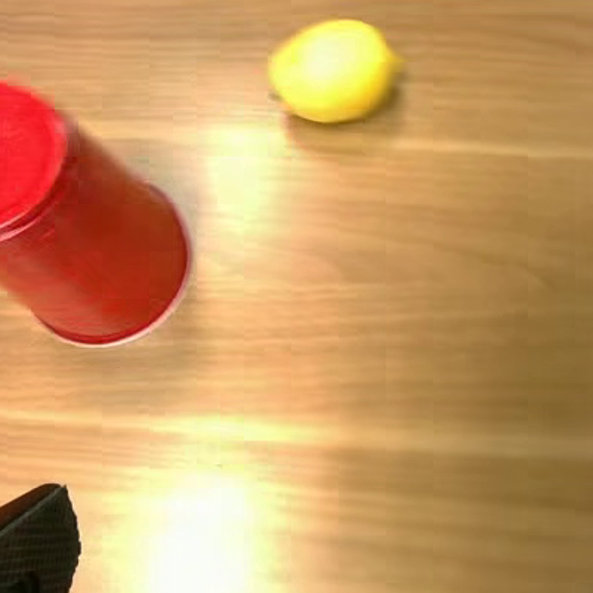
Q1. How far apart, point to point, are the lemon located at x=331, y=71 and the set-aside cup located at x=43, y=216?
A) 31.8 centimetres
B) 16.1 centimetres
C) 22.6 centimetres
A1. B

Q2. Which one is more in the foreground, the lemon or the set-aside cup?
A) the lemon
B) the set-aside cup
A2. B

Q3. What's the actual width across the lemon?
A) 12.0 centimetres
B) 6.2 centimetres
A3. B

